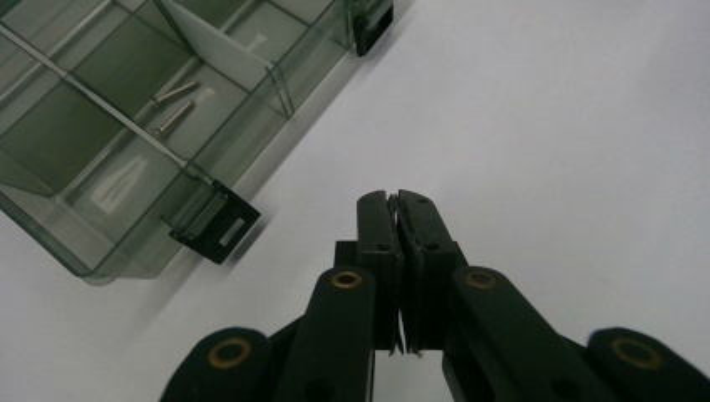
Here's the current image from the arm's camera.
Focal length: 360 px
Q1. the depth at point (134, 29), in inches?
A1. 5.8

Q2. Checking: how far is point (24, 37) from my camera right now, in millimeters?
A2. 183

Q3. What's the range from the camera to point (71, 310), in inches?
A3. 6.0

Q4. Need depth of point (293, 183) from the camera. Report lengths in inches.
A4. 6.6

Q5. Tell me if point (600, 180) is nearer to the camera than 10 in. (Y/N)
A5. Y

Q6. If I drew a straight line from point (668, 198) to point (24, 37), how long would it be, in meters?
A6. 0.319

